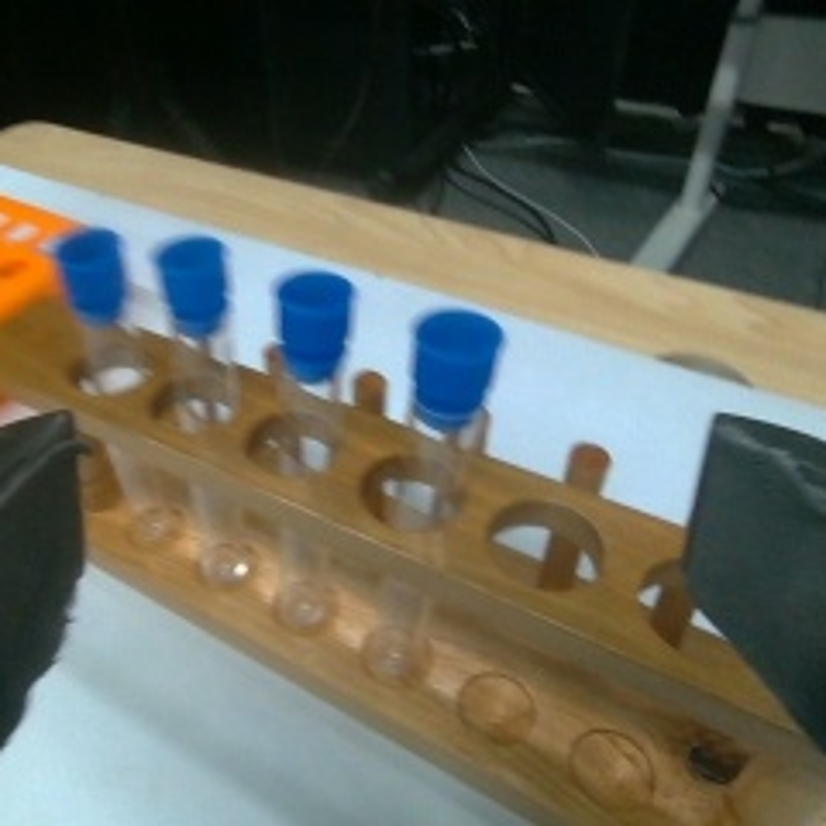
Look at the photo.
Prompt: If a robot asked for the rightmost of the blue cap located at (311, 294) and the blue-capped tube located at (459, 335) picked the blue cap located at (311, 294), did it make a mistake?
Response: yes

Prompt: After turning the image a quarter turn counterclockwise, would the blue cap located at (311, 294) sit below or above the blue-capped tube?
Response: below

